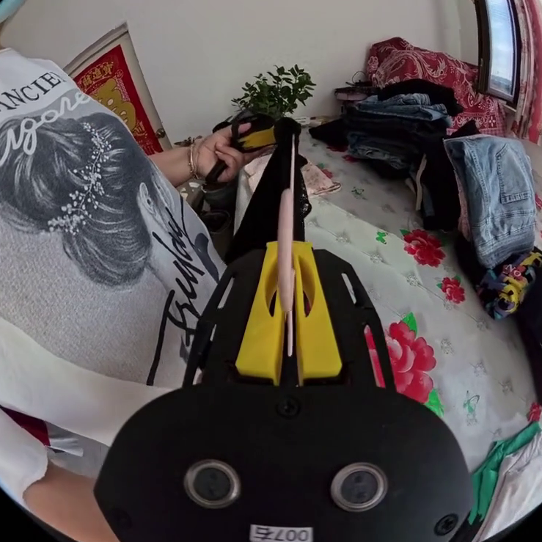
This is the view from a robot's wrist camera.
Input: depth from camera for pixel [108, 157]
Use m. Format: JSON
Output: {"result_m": 0.134}
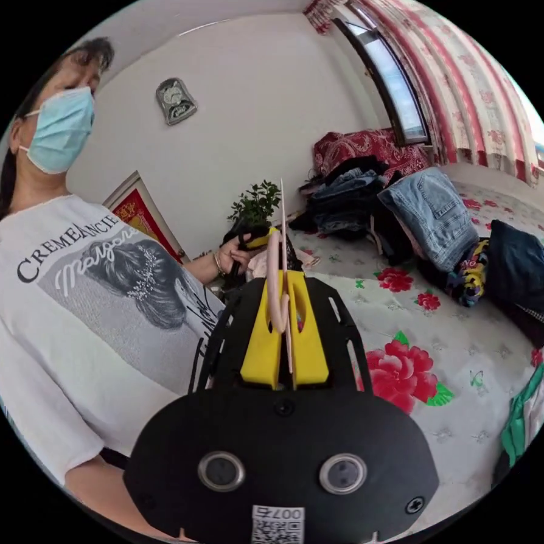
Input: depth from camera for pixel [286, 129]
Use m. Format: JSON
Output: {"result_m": 1.200}
